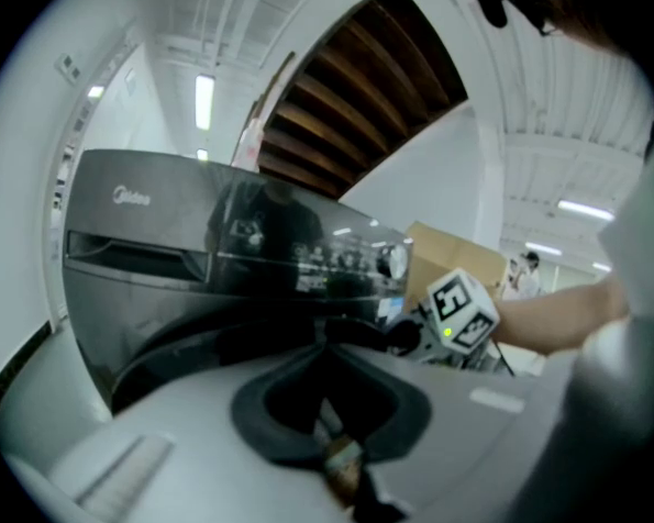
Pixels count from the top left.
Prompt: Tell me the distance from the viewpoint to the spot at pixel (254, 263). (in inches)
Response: 6.6 inches

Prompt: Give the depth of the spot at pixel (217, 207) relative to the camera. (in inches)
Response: 5.5 inches

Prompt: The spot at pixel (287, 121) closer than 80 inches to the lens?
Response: yes

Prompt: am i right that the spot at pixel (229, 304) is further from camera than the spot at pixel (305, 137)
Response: no

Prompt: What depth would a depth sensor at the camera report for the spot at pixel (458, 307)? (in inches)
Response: 6.3 inches

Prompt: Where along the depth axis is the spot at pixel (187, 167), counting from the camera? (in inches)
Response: 4.7 inches

